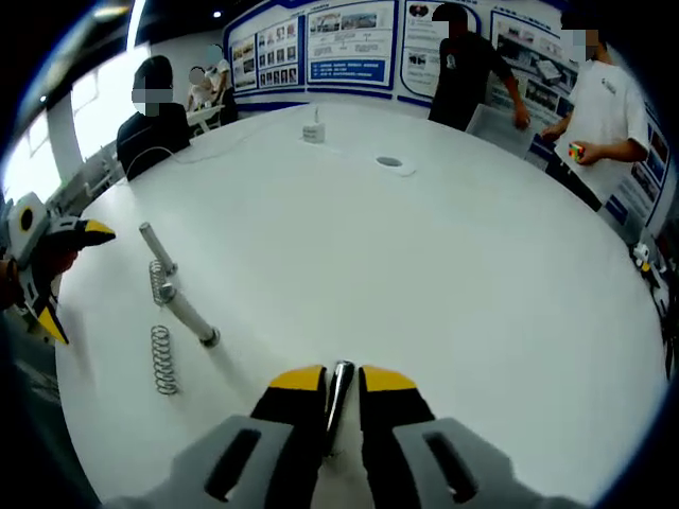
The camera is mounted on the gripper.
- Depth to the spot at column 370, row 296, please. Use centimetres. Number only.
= 16.4
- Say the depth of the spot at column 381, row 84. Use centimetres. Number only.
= 167.4
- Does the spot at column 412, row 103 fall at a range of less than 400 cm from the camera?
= yes
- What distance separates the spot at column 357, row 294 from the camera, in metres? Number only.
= 0.165
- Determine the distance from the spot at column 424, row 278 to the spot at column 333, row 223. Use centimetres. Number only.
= 10.3
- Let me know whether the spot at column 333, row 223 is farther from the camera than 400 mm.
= no
